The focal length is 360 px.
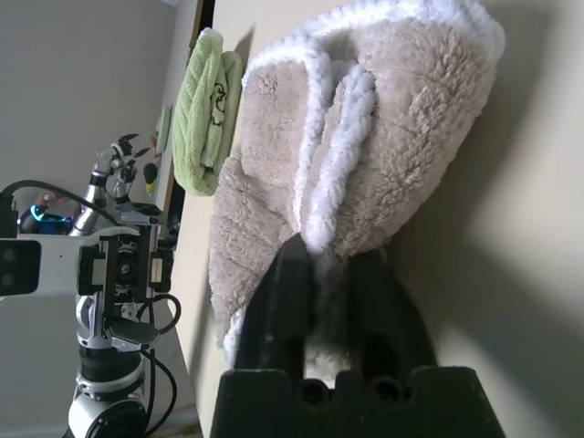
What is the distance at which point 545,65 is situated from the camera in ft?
0.356

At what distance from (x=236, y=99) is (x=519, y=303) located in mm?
335

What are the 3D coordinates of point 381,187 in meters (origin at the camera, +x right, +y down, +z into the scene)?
(0.027, -0.009, 0.104)

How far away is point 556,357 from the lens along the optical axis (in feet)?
0.308

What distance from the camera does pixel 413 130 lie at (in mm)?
101

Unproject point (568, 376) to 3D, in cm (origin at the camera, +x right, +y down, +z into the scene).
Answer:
(7.1, 4.0, 9.1)

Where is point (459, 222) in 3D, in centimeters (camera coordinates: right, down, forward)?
(6.1, 0.1, 12.7)

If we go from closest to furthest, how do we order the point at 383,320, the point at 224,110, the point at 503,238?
the point at 383,320 → the point at 503,238 → the point at 224,110

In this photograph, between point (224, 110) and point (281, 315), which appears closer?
point (281, 315)

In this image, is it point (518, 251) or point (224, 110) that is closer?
point (518, 251)

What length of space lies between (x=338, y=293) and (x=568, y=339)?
6.0cm

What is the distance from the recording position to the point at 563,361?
3.63 inches

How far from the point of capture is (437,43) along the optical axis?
0.097 m

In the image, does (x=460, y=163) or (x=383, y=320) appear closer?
(x=383, y=320)

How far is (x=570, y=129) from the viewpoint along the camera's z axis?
9.9 centimetres

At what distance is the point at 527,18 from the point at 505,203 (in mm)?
61

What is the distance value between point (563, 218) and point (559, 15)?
62 mm

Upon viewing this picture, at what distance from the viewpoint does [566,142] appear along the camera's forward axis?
3.92 inches

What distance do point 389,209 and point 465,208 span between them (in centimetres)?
4.0

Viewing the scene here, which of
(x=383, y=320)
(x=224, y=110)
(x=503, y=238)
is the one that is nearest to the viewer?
(x=383, y=320)

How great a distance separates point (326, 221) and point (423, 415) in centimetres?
5.6

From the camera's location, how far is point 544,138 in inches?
4.15

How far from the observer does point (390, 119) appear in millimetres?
103
